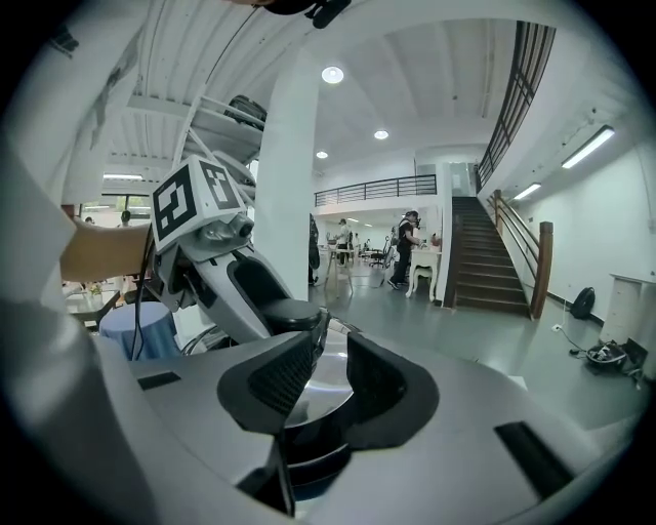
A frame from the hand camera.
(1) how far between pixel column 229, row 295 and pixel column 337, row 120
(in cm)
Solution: Pixel column 229, row 295 and pixel column 337, row 120 sit about 701.4 cm from each other.
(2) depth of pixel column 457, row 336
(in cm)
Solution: From the lens, pixel column 457, row 336 is about 118.2 cm away.
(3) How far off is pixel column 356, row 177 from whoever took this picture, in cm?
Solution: Relative to the camera, pixel column 356, row 177 sits at a depth of 662.7 cm.
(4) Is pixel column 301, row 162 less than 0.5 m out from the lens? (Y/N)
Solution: N
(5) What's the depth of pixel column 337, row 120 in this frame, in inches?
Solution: The distance from the camera to pixel column 337, row 120 is 188.2 in.
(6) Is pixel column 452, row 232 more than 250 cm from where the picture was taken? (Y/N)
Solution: N
